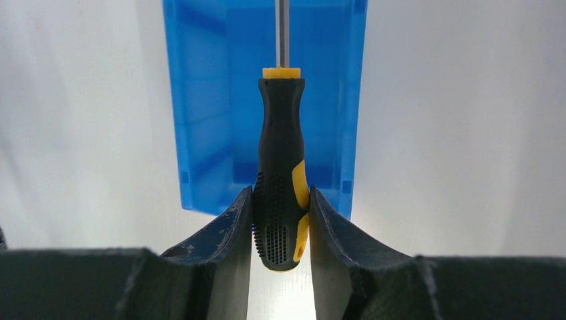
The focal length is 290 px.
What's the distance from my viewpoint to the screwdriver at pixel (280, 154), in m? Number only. 0.129
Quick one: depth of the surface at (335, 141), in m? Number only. 0.333
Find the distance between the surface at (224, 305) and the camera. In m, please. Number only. 0.070
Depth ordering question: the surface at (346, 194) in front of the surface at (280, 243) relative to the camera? no
